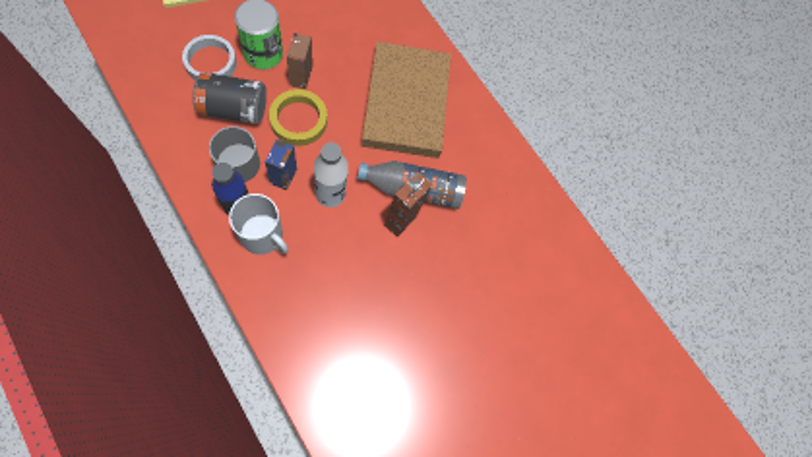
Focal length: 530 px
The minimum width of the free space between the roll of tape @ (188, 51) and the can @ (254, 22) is 1.5 centimeters.
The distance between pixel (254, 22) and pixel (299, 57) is 9.4 centimeters.
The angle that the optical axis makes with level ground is 71 deg.
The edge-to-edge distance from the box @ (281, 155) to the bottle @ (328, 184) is 4.5 centimeters.
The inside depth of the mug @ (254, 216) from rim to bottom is 9.3 centimeters.
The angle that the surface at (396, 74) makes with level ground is 0 deg.
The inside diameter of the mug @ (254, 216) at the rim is 6.8 centimeters.
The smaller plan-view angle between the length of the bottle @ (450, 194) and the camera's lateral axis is 9 deg.
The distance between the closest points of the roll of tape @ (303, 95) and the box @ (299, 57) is 1.5 centimeters.
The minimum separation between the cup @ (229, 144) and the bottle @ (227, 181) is 1.7 centimeters.
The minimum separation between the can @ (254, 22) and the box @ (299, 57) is 2.8 centimeters.
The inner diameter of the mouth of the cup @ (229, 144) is 6.9 centimeters.
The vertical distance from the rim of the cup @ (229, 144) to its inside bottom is 6.1 centimeters.
